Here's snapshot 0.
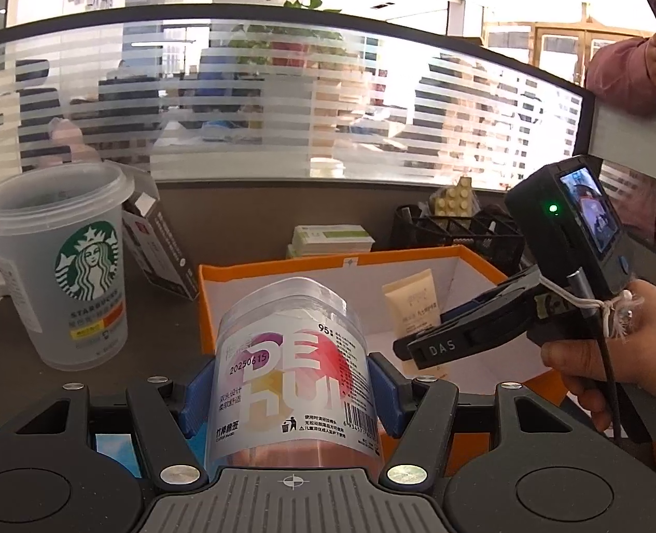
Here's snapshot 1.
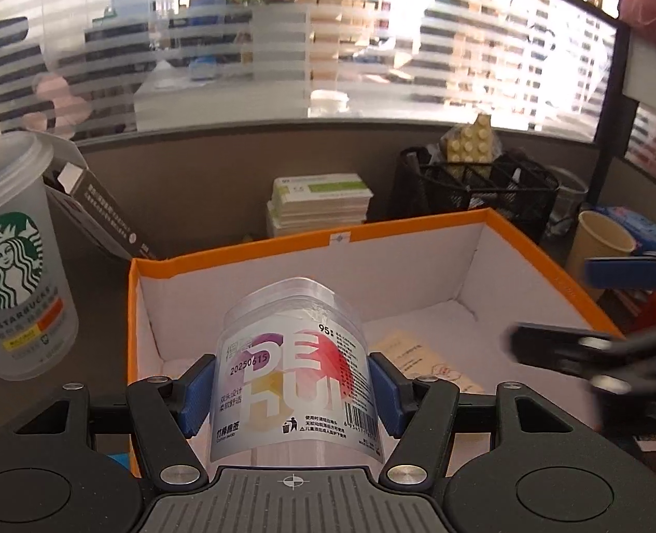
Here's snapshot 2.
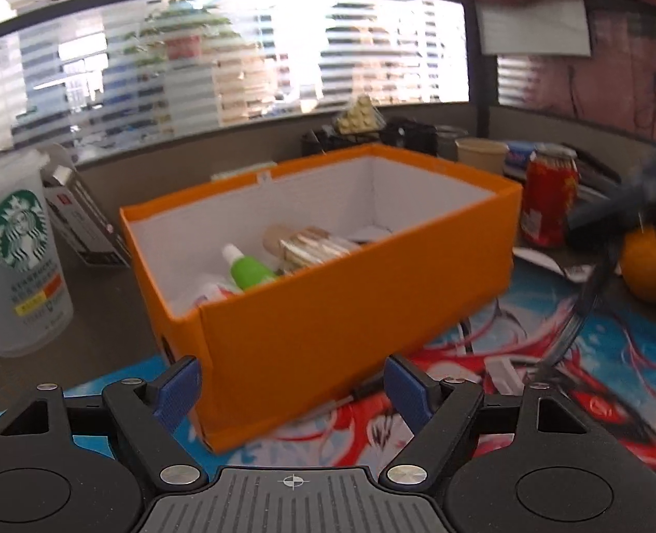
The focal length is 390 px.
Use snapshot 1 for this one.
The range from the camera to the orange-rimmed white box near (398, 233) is 28 centimetres.
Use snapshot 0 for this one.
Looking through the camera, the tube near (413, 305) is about 31 centimetres away.
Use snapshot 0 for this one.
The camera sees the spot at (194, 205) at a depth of 45 centimetres.
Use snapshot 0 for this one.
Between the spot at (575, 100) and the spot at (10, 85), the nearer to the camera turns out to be the spot at (10, 85).
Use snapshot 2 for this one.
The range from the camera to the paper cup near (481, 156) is 46 centimetres.
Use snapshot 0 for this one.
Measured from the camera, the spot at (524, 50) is 385 centimetres away.
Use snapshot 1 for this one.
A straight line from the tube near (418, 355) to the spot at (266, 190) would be 23 centimetres long.
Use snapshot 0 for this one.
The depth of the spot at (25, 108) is 33 centimetres.
